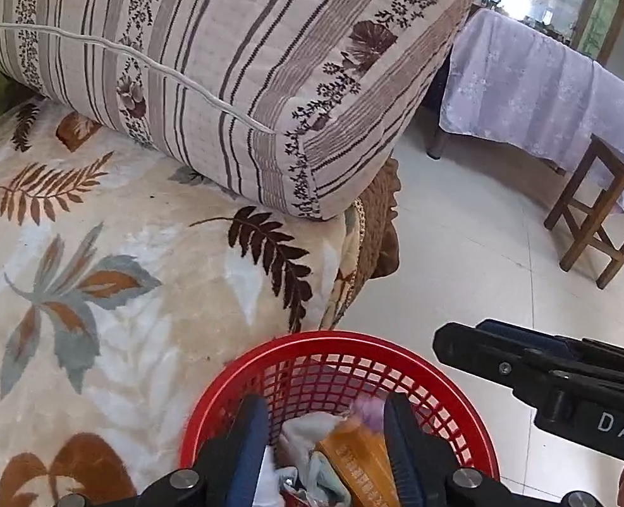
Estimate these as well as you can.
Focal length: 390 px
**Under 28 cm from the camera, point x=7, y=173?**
no

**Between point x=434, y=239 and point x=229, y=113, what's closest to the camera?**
point x=229, y=113

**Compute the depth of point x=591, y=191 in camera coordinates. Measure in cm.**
151.6

